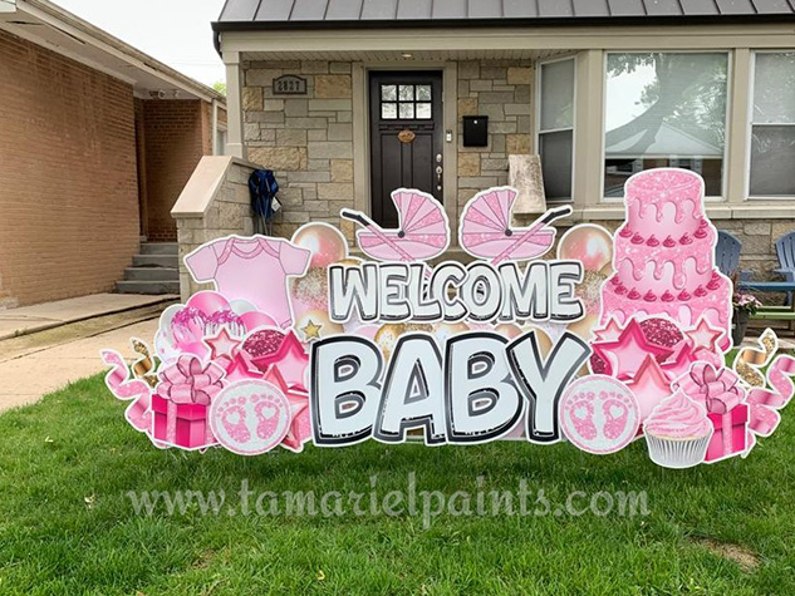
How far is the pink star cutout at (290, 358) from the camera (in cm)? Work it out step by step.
Opposite edges: (292, 331), (290, 389)
Physical size ≈ 26.0 cm
Apparent size = √((292 - 290)² + (389 - 331)²) = 58 px
Focal length ≈ 720 px
Depth = focal length × physical size / apparent size = 720 × 26.0 / 58 = 322.8 cm
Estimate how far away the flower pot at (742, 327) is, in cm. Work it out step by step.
Opposite edges: (744, 310), (734, 346)
Physical size ≈ 33.9 cm
Apparent size = √((744 - 734)² + (346 - 310)²) = 37 px
Depth = focal length × physical size / apparent size = 720 × 33.9 / 37 = 659.7 cm
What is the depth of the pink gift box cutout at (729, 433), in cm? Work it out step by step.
Opposite edges: (735, 405), (735, 456)
Physical size ≈ 22.2 cm
Apparent size = 456 - 405 = 51 px
Depth = focal length × physical size / apparent size = 720 × 22.2 / 51 = 313.4 cm
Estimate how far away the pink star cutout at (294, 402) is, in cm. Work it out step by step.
Opposite edges: (275, 365), (298, 452)
Physical size ≈ 40.6 cm
Apparent size = √((298 - 275)² + (452 - 365)²) = 90 px
Depth = focal length × physical size / apparent size = 720 × 40.6 / 90 = 324.8 cm
